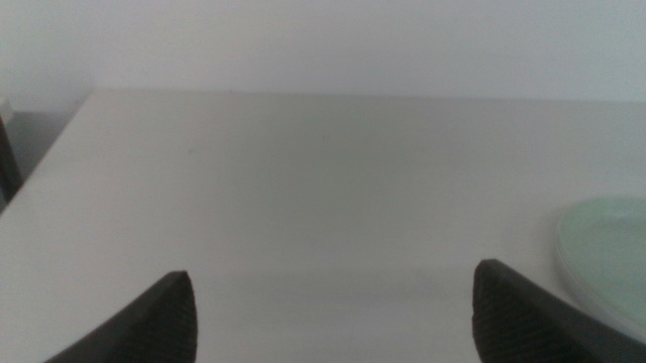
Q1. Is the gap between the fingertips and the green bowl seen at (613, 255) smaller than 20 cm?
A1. No.

